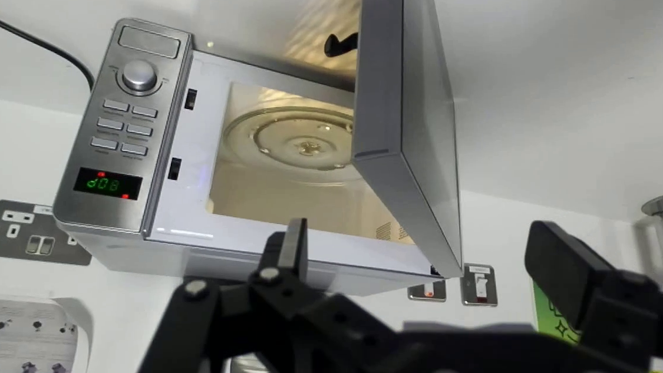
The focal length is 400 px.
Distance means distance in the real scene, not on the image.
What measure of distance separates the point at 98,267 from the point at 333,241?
0.412 metres

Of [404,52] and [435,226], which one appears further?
[435,226]

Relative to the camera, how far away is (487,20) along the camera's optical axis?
440 millimetres

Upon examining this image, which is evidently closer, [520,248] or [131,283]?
[131,283]

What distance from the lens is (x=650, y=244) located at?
1051mm

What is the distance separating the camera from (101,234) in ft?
1.263

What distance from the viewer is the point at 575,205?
963 mm

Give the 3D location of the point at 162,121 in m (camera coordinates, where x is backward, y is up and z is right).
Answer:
(-0.427, 0.069, -0.178)

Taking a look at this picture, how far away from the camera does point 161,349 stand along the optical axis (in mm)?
86

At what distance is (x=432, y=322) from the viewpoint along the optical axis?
784 millimetres

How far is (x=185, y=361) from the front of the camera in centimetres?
8.3

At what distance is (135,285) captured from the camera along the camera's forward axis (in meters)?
0.650

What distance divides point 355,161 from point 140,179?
283mm

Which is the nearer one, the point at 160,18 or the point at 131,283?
the point at 160,18

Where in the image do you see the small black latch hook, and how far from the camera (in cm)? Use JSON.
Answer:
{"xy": [340, 45], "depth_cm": 46.6}

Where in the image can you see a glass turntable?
(313, 148)

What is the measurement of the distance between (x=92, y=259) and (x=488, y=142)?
679mm

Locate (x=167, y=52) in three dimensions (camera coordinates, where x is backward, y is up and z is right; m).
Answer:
(-0.455, 0.151, -0.184)

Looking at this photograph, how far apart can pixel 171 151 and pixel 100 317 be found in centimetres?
34.6
